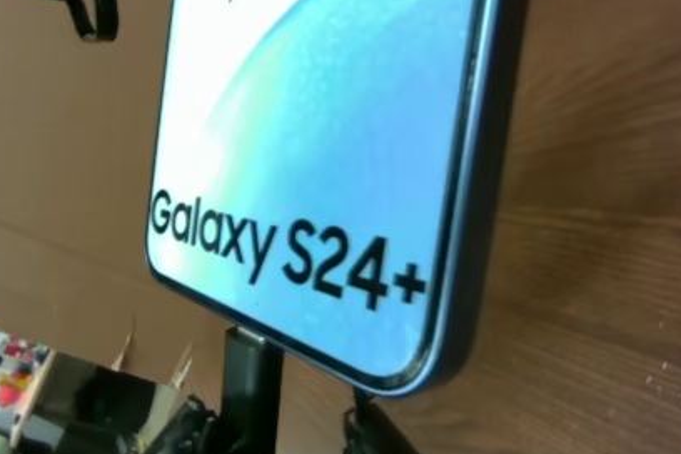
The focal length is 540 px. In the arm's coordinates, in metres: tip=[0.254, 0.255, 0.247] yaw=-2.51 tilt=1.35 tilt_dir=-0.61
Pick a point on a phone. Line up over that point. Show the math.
Phone: pixel (344, 30)
Spot straight below the gripper: (292, 428)
Error right in the picture: about 0.050 m
Error up in the picture: about 0.030 m
Picture right, in the arm's axes = (cos(yaw), sin(yaw)) = (cos(-2.51), sin(-2.51)) = (-0.807, -0.590)
Picture up, in the arm's axes = (-sin(yaw), cos(yaw)) = (0.590, -0.807)
Move = error right * picture right + error up * picture up = 0.050 * (-0.807, -0.590) + 0.030 * (0.590, -0.807) = (-0.023, -0.054) m
Goal = tip + move = (0.254, 0.255) + (-0.023, -0.054) = (0.231, 0.201) m
Distance to move = sqrt((-0.023)^2 + (-0.054)^2) = 0.059 m
Lined up already (within 0.02 m)? 0.059 >= 0.02, so no
